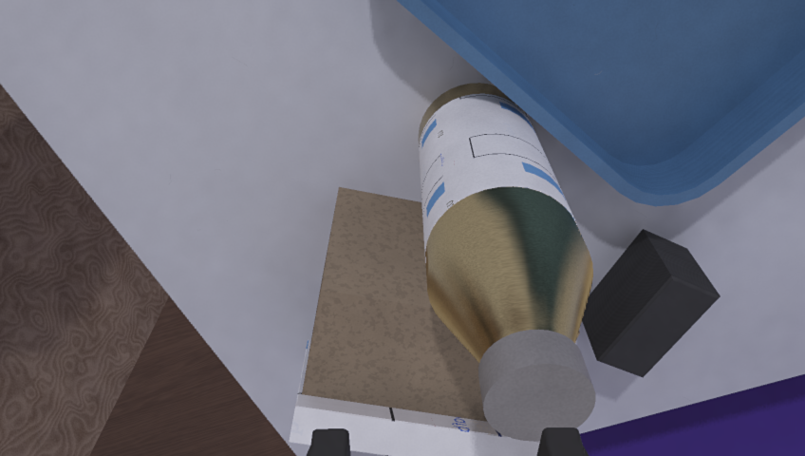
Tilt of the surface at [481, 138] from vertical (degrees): 0
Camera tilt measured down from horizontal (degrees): 57
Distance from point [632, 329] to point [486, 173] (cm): 15
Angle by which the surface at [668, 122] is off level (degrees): 0
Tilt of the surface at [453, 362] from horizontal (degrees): 0
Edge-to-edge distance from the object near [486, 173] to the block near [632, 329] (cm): 8
